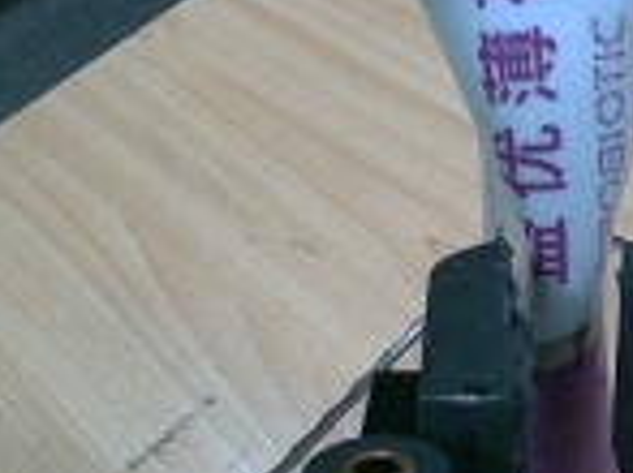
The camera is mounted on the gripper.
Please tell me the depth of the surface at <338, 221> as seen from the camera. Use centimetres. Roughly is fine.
30 cm
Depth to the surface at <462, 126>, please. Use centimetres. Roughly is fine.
32 cm
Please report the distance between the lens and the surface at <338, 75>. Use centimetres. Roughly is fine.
35 cm
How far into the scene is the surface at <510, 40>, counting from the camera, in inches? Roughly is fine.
3 in
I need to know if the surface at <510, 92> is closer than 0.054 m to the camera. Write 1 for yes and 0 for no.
0
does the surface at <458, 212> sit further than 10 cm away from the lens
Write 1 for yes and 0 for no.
1
